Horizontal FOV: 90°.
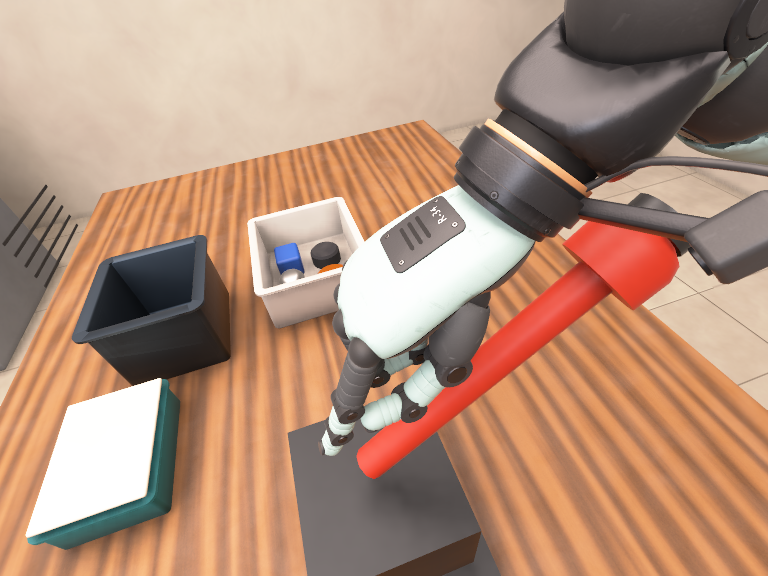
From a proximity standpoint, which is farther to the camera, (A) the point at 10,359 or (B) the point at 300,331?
(A) the point at 10,359

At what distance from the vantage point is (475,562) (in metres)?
0.381

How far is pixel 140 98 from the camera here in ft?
8.009

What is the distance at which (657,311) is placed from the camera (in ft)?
5.380

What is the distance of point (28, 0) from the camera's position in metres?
2.022

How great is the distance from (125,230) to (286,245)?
1.636 feet

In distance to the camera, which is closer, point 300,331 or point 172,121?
point 300,331

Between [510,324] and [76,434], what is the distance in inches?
21.14

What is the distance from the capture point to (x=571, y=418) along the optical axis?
1.596 feet

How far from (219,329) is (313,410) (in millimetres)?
200

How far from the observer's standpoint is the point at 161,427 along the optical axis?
48.1cm

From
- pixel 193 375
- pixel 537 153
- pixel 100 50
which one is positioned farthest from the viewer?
pixel 100 50

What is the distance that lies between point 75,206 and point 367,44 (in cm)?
236.5

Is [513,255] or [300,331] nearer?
[513,255]

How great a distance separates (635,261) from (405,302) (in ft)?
0.461

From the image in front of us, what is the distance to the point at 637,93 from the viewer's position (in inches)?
5.23

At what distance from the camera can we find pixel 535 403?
50.6 centimetres

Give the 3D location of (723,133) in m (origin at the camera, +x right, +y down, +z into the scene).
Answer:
(0.166, -0.076, 0.187)

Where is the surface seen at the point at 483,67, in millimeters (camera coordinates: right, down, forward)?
(780, -1728, 2989)

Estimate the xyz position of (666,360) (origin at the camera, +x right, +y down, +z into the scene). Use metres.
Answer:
(0.394, 0.101, 0.532)

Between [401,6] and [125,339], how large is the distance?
286.6 cm

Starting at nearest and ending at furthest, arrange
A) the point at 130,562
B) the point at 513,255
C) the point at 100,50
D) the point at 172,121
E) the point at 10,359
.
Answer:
the point at 513,255, the point at 130,562, the point at 10,359, the point at 100,50, the point at 172,121

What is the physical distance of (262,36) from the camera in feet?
7.976
